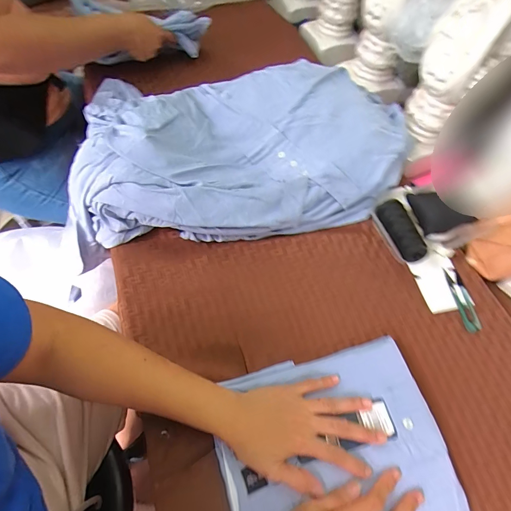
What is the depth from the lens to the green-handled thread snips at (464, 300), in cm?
50.9
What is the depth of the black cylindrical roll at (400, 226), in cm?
51.7
